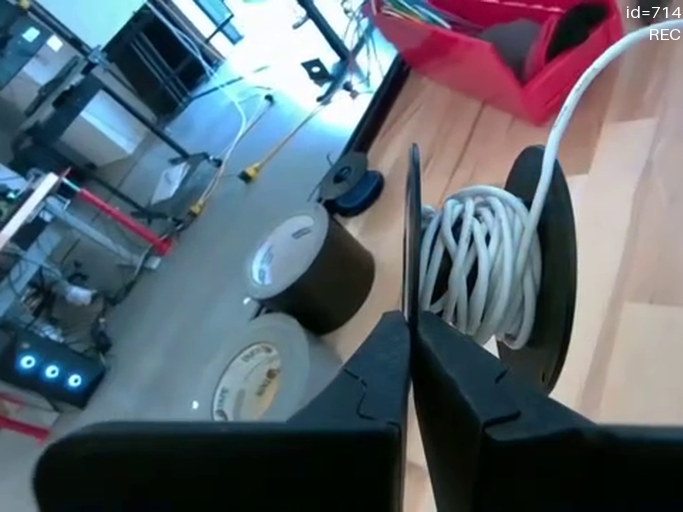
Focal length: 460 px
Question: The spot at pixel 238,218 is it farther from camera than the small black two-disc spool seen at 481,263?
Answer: Yes.

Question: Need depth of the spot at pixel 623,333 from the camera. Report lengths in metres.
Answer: 0.3

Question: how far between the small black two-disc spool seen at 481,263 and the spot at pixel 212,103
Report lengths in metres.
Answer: 4.6

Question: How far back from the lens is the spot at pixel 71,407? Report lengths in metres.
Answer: 2.6

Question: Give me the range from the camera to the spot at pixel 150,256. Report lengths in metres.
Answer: 3.1

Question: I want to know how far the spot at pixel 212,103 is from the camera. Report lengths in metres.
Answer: 4.3

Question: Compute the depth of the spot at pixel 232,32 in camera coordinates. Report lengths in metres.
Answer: 4.2

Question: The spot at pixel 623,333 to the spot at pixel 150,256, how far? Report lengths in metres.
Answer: 3.2

